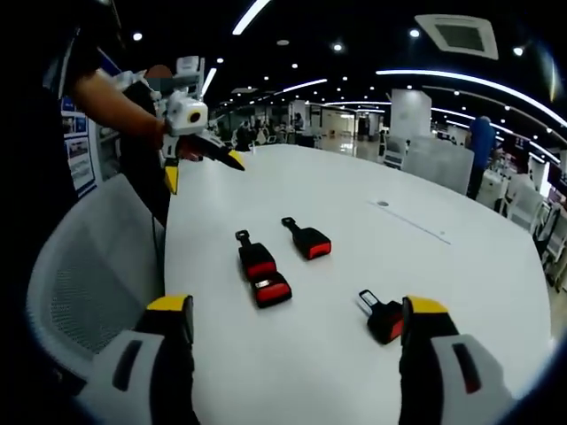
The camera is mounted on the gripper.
Range to the spot at (313, 109)?
A. 218.6 inches B. 144.0 inches
A
which is deeper the spot at (275, 351) or the spot at (424, 93)
A. the spot at (275, 351) B. the spot at (424, 93)
B
In this picture, how far from the camera is the spot at (437, 297)?
A. 1.9 inches B. 8.6 inches C. 4.0 inches
B
Is the spot at (231, 251) out past 10 inches from the camera?
A. Yes B. No
A
